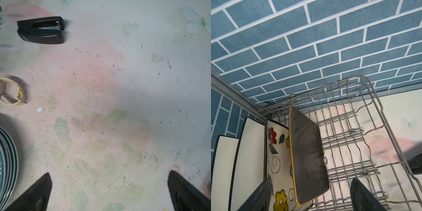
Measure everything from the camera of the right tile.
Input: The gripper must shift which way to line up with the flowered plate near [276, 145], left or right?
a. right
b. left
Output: b
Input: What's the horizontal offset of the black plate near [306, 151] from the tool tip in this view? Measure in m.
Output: left by 0.011 m
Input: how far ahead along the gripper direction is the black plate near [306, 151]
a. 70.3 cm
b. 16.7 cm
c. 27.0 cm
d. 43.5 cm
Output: b
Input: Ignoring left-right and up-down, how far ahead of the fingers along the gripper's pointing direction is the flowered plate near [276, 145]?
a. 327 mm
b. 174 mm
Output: b
